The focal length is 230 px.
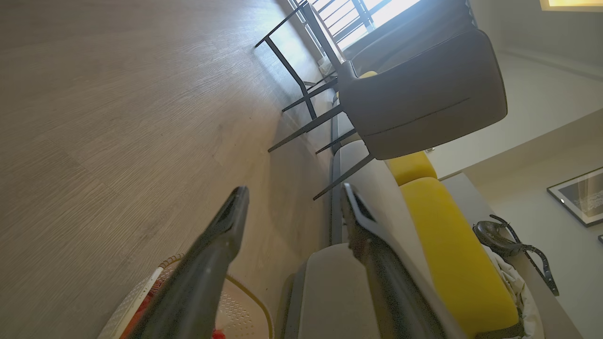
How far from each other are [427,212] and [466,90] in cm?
111.2

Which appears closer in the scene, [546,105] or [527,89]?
[546,105]

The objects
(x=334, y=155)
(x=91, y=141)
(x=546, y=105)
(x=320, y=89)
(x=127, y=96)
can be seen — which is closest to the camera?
(x=91, y=141)

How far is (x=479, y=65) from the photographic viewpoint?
780 mm

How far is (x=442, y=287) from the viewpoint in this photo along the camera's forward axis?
1.264m

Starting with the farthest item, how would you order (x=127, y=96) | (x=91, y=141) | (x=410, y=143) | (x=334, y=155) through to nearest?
(x=334, y=155), (x=410, y=143), (x=127, y=96), (x=91, y=141)

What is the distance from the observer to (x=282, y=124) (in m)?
1.407

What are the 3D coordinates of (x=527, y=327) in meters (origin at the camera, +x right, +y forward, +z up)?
(1.237, 1.155, -0.903)

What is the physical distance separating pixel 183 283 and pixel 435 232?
5.910 feet

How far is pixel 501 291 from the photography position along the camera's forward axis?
118.3 centimetres

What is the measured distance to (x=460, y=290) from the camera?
1.231 meters

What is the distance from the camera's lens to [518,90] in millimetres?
2611

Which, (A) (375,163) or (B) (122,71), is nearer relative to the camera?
(B) (122,71)

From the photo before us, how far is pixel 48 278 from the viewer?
0.354 m

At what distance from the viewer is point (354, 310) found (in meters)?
0.563

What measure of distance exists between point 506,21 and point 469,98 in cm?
356.2

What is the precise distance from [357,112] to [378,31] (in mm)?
2660

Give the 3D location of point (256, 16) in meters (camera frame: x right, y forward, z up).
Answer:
(-0.386, 2.018, 1.285)

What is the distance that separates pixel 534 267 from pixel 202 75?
7.594 ft

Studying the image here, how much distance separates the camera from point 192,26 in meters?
1.089

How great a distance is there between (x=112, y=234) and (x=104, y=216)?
0.137 ft

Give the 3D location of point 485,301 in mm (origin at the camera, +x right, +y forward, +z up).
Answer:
(983, 1163, -738)

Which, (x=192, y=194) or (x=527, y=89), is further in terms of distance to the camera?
(x=527, y=89)
